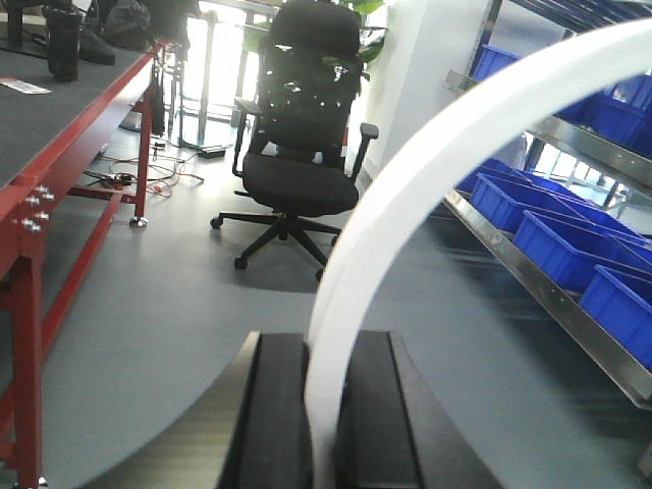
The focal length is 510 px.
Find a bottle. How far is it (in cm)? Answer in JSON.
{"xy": [62, 15], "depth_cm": 128.4}
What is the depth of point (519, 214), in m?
2.240
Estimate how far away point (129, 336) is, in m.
1.687
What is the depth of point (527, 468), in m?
1.527
